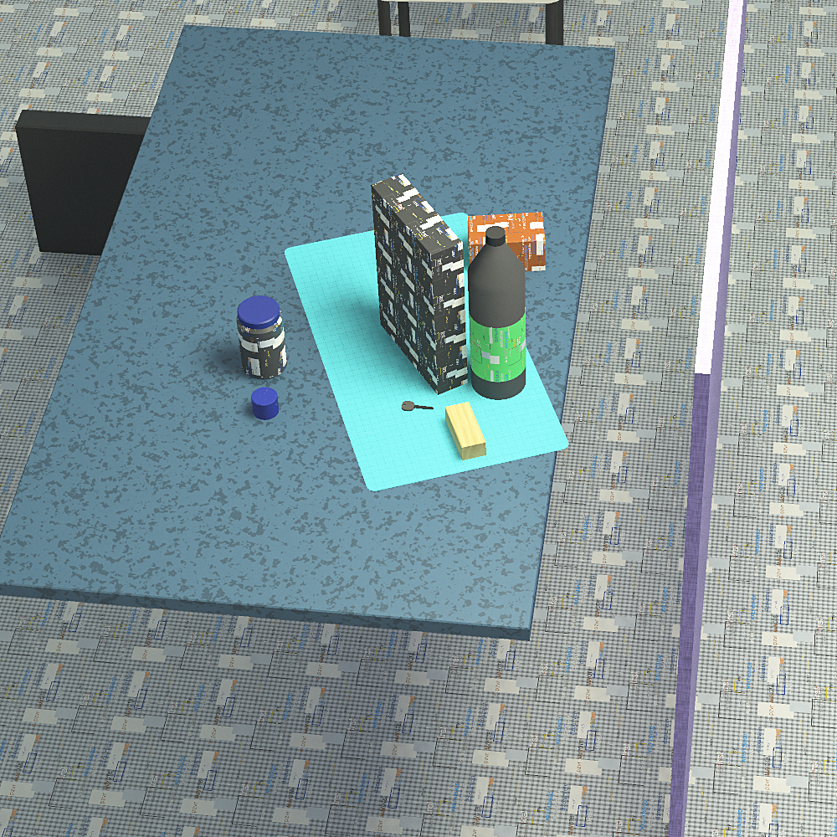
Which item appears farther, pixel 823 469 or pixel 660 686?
pixel 823 469

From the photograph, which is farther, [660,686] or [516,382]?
[660,686]

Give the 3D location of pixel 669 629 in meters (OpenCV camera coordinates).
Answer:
(0.485, 0.409, 4.677)

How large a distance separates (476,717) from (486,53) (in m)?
1.240

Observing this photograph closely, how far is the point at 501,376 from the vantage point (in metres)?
3.787

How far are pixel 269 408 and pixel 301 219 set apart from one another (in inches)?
19.19

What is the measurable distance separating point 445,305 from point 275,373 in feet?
1.077

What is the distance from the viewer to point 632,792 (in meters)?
4.409

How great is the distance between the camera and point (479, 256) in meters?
3.664

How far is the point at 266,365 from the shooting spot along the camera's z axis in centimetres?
385.0

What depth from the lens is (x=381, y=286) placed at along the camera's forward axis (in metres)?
3.885

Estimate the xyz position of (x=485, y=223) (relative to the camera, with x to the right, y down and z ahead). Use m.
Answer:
(0.112, -0.324, 4.025)

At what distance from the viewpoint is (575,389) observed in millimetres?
5158

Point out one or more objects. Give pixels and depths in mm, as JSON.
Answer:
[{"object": "key", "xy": [412, 406], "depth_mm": 3816}, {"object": "block", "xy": [465, 431], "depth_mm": 3733}]

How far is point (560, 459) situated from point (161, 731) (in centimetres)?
103.6

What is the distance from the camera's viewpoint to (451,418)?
375.5 cm

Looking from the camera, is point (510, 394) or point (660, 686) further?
point (660, 686)

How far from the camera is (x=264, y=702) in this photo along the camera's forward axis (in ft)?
15.059
